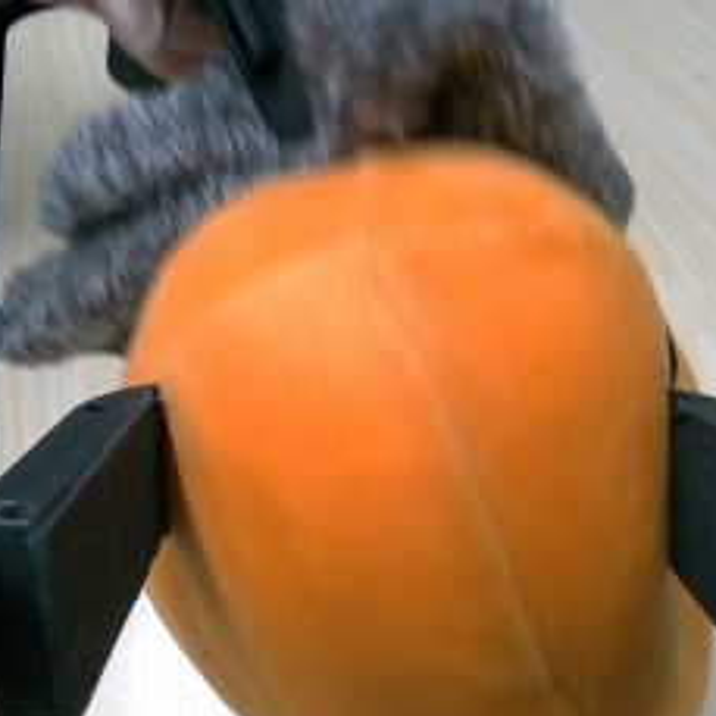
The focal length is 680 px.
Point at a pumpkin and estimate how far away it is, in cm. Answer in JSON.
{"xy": [398, 351], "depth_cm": 7.6}
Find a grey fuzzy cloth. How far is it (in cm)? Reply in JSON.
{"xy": [426, 70], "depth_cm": 10.5}
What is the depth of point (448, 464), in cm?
7.5
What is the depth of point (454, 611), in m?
0.076
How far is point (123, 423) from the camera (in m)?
0.084
